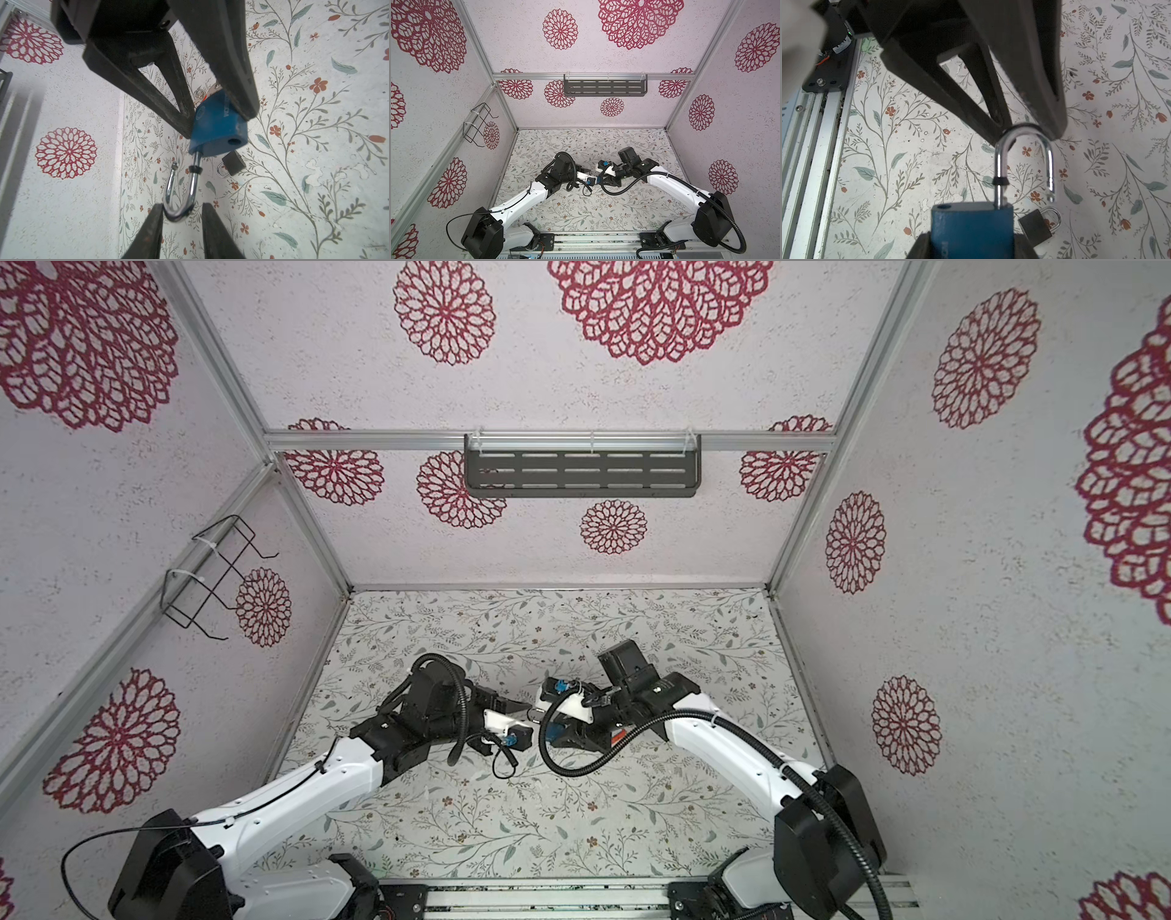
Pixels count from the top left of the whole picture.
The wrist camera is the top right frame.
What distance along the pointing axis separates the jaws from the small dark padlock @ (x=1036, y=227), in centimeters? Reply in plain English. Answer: The remaining forward travel before the fingers are even with the small dark padlock @ (x=1036, y=227) is 10cm.
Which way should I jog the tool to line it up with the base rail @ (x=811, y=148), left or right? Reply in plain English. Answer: To center on the base rail @ (x=811, y=148), the arm must translate left.
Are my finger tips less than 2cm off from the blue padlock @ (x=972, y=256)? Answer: yes
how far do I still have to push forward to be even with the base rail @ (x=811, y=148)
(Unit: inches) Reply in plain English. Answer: Counting only the direction the gripper points, the base rail @ (x=811, y=148) is ahead of the jaw tips by 8in.
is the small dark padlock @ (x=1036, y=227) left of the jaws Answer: no
